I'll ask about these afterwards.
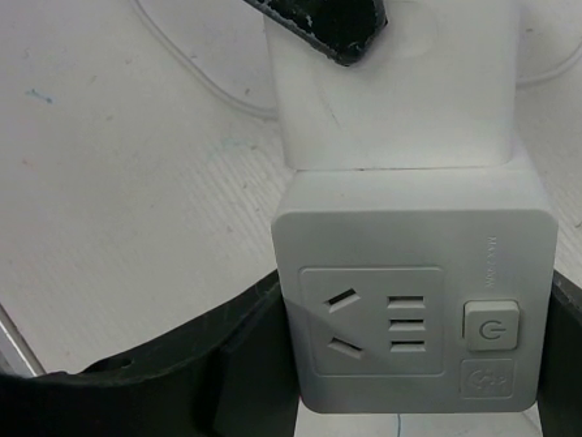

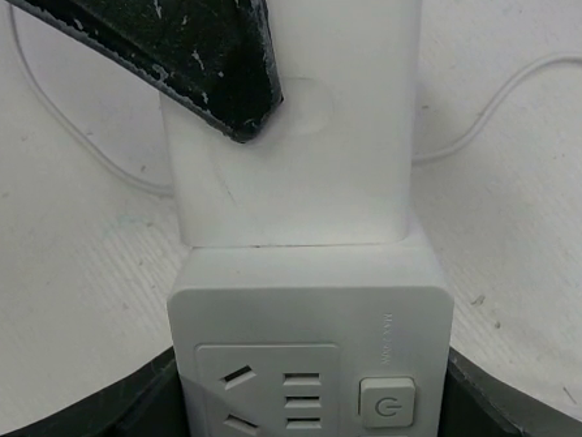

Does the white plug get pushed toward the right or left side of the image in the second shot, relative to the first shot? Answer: left
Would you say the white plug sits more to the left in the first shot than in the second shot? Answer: no
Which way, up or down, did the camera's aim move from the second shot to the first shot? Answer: down
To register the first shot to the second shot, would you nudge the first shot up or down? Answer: down
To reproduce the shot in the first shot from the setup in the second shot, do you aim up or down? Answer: down
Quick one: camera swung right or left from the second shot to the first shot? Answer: left
